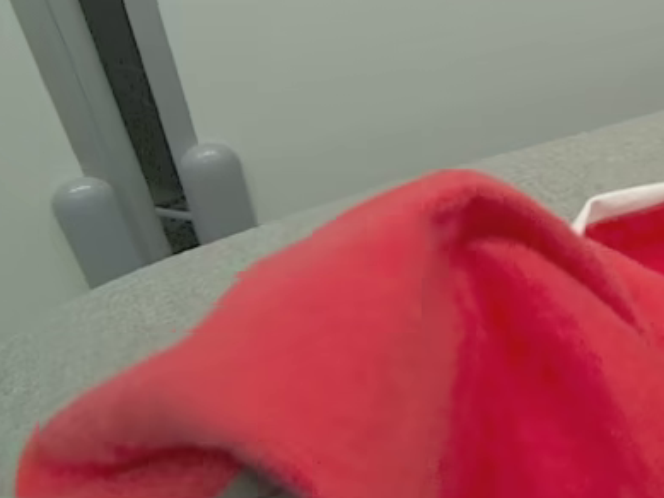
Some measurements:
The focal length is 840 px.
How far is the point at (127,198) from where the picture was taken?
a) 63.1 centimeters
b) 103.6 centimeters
a

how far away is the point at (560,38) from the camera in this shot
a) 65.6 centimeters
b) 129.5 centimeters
a

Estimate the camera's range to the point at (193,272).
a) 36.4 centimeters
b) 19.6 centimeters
a

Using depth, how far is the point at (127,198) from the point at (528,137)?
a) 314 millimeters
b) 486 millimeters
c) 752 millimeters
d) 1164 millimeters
a

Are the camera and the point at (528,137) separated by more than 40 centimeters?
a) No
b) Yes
b

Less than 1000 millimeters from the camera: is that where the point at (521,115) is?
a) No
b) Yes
b

